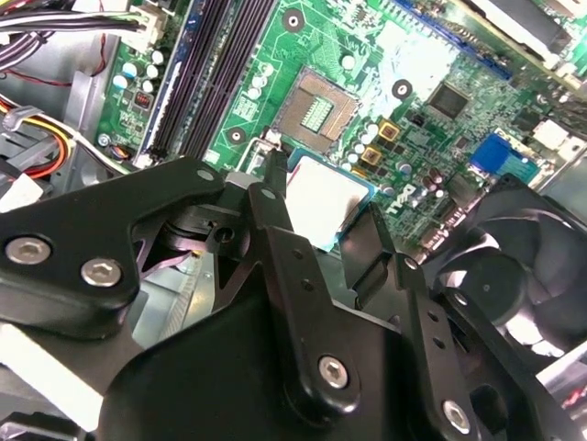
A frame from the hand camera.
Query: the depth at the black fan located at [496, 277]?
Result: Close to 17.0 centimeters.
Query: i need the depth for the cpu located at [322, 192]
Result: 14.5 centimeters, roughly.
Query: How far from the camera would you say the spot at [32, 214] is?
Result: Somewhere near 6.7 centimeters.
Query: Depth to the spot at [437, 66], please.
Result: That's 21.1 centimeters.
Query: Hey, which is nearer the camera, the spot at [204, 184] or the spot at [415, 345]?
Result: Closer: the spot at [415, 345]
Query: please estimate depth for the spot at [531, 107]
Result: Its depth is about 22.3 centimeters.
Query: Is the spot at [315, 123] at a shallower depth than the spot at [393, 378]?
Result: No.
